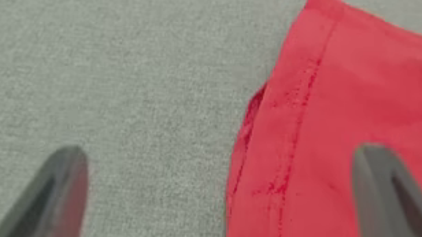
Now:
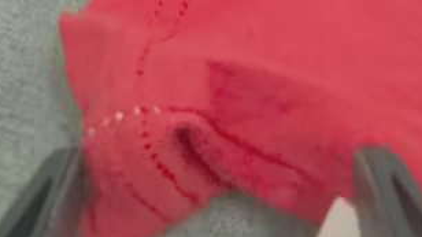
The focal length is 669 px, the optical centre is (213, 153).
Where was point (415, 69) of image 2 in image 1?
out of view
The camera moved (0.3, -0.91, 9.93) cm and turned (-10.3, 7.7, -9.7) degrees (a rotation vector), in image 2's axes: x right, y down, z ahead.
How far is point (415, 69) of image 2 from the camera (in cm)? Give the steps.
Same point in image 1: out of view, so can't triangulate
Estimated depth ≈ 15.7 cm
